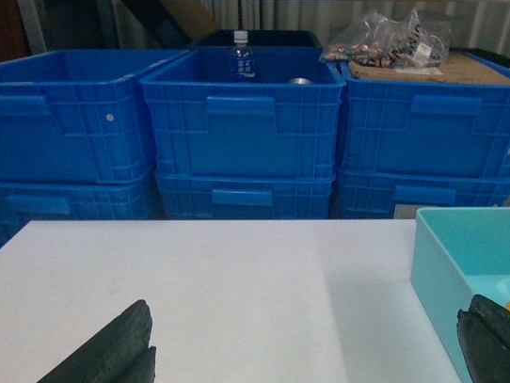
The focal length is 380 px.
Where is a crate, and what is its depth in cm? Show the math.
Pixel: (271, 127)
Endpoints: (151, 111), (337, 115)
Span in the image = sqrt((337 - 151)^2 + (115 - 111)^2) = 186 px
Physical span: about 29.1 cm
Depth = focal length * physical span / span in the image = 380 * 29.1 / 186 = 59.5 cm
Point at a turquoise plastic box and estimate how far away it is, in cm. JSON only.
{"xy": [505, 271], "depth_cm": 49.5}
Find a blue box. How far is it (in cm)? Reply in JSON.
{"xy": [401, 127], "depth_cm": 63.0}
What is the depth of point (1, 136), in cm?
57.7
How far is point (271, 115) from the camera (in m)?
0.580
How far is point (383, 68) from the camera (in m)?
0.756
